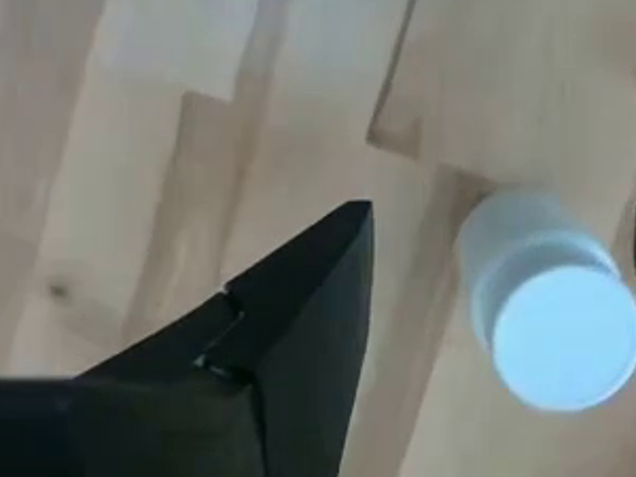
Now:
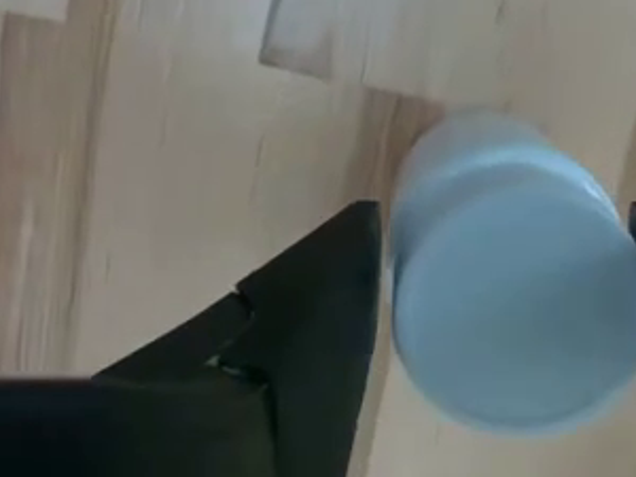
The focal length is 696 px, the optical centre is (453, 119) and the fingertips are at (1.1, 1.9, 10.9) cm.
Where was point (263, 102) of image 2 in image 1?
[365, 169]
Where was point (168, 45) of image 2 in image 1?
[302, 124]
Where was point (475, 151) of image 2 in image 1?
[516, 216]
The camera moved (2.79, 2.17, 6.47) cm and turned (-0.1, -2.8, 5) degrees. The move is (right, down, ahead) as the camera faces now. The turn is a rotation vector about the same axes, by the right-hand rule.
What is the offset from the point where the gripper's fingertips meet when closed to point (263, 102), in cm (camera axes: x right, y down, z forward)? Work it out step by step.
Match in image 1: (365, 169)
Lens distortion: small
Without the rotation = (365, 169) rotated by (0.1, 2.8, -5) degrees = (404, 174)
Shift in x = 404 - 263 = 141 px
Pixels from centre = 404 - 453 = -49 px
Depth = (focal length · move right - pixels from centre · move ahead) / shift = (696 · 2.79 - (-49) · 6.47) / 141 = (1941.84 - (-317.03)) / 141 = 2258.87 / 141 = 16.0 cm
Right of the camera = (x - centre x) · depth / focal length = (263 - 453) · 16.0 / 696 = -4.4 cm
Down from the camera = (y - centre y) · depth / focal length = (102 - 119) · 16.0 / 696 = -0.4 cm
From the fingertips = (right, down, depth) - fingertips = (-4.4, -0.4, 16.0) - (1.1, 1.9, 10.9) = (-5.5, -2.3, 5.1) cm
Between the fingers? no
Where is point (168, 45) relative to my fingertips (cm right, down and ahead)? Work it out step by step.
Match in image 1: (302, 124)
Lens distortion: small
Without the rotation = (302, 124) rotated by (0.1, 2.8, -5) degrees = (338, 134)
Shift in x = 338 - 168 = 170 px
Pixels from centre = 338 - 453 = -115 px
Depth = (focal length · move right - pixels from centre · move ahead) / shift = (696 · 2.79 - (-115) · 6.47) / 170 = (1941.84 - (-744.05)) / 170 = 2685.89 / 170 = 15.8 cm
Right of the camera = (x - centre x) · depth / focal length = (168 - 453) · 15.8 / 696 = -6.5 cm
Down from the camera = (y - centre y) · depth / focal length = (45 - 119) · 15.8 / 696 = -1.7 cm
From the fingertips = (right, down, depth) - fingertips = (-6.5, -1.7, 15.8) - (1.1, 1.9, 10.9) = (-7.6, -3.6, 4.9) cm
Between the fingers? no
